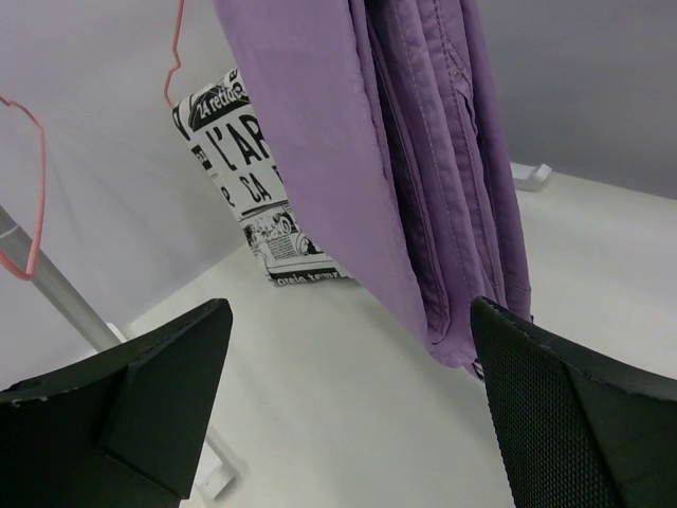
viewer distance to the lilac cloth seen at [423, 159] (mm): 166
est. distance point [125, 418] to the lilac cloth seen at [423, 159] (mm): 134
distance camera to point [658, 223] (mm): 446
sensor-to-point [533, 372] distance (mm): 97
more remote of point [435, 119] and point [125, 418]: point [435, 119]
